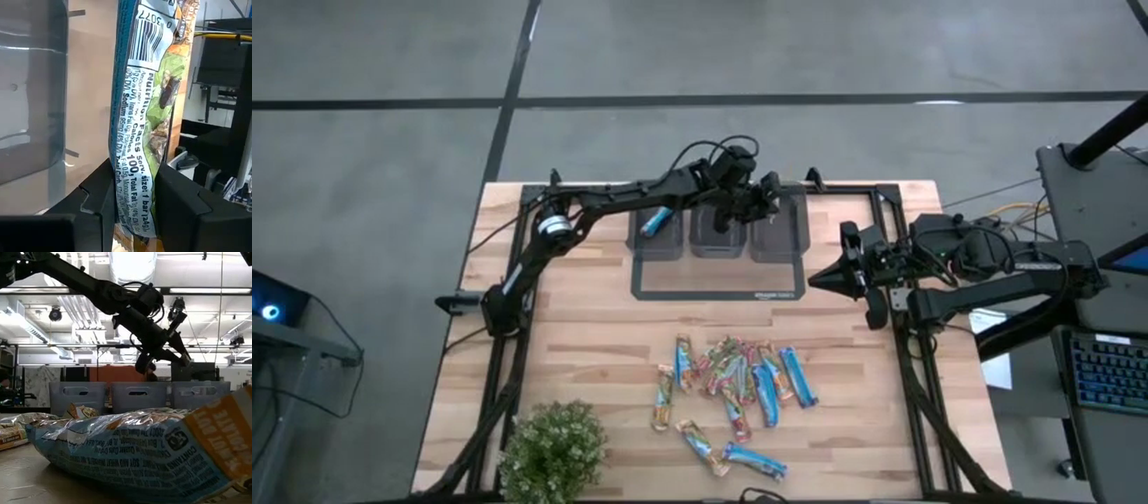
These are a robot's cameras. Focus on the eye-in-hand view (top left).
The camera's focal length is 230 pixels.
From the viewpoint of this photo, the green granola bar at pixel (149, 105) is 8.3 cm away.
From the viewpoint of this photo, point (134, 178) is 8.3 cm away.
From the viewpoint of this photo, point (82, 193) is 6.9 cm away.
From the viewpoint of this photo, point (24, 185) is 22.1 cm away.
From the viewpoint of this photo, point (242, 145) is 66.7 cm away.
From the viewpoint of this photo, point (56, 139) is 24.5 cm away.
